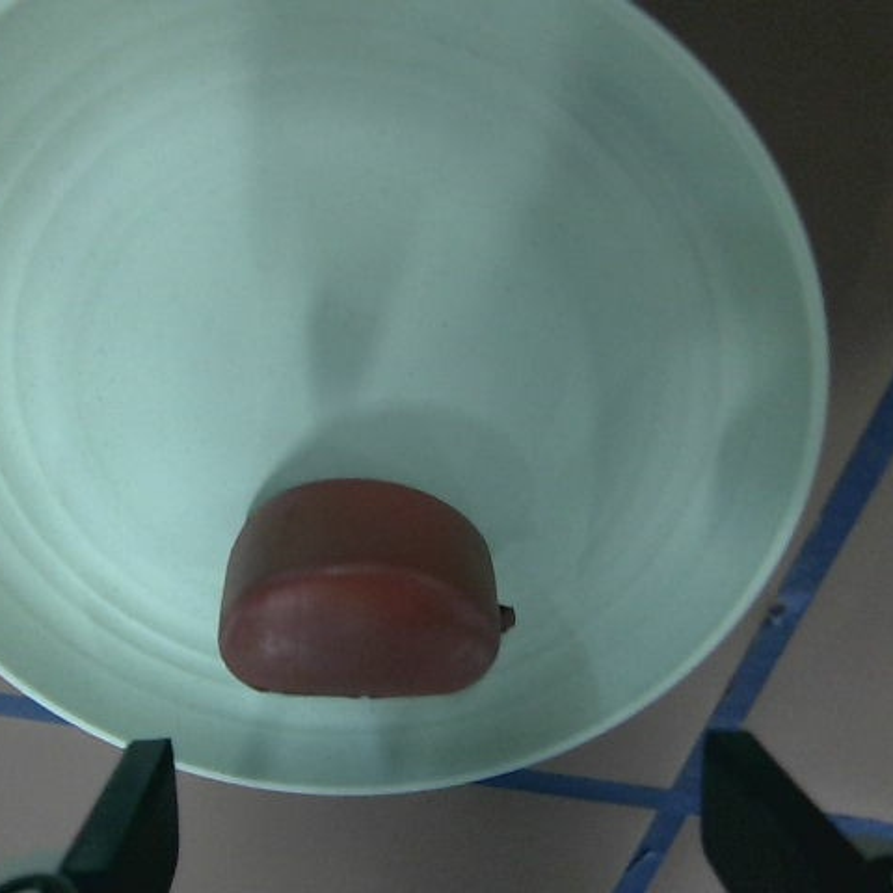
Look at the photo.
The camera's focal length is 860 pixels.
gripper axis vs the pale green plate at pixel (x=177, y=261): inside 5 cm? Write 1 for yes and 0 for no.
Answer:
0
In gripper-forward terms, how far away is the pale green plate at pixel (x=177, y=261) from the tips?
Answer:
~2.7 cm
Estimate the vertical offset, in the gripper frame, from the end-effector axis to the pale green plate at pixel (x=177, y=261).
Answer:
up by 9.4 cm
